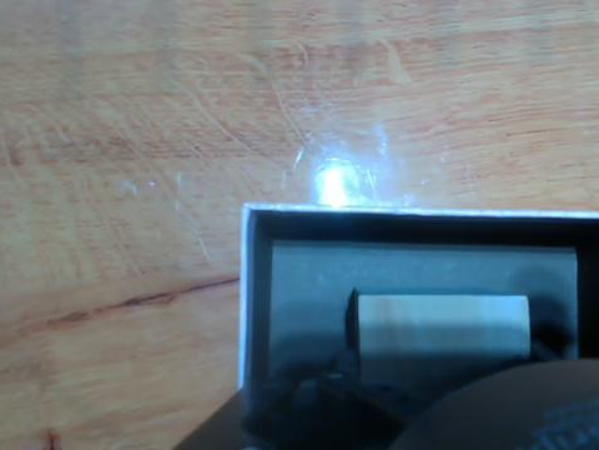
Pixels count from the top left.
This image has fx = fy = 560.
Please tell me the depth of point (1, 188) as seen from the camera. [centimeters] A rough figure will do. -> Somewhere near 27 centimeters.
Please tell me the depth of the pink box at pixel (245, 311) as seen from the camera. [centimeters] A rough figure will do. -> Somewhere near 19 centimeters.
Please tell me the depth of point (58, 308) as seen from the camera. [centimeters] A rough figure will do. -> Somewhere near 27 centimeters.
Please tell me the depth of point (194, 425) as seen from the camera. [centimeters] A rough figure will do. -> Somewhere near 26 centimeters.
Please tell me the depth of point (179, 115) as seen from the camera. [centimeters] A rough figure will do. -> Somewhere near 27 centimeters.
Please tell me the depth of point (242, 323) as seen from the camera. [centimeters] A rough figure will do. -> Somewhere near 19 centimeters.
